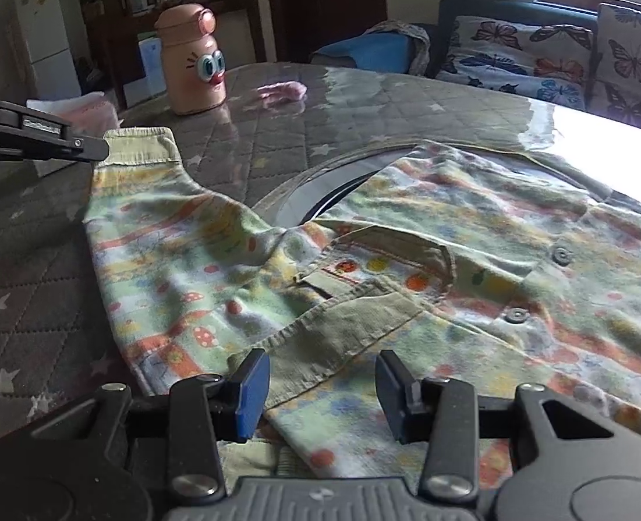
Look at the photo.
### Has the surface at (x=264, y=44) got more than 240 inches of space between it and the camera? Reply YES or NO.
NO

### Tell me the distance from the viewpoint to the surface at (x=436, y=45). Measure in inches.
66.4

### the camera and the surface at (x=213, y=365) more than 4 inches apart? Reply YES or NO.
YES

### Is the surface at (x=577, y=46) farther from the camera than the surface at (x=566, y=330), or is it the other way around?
surface at (x=577, y=46)

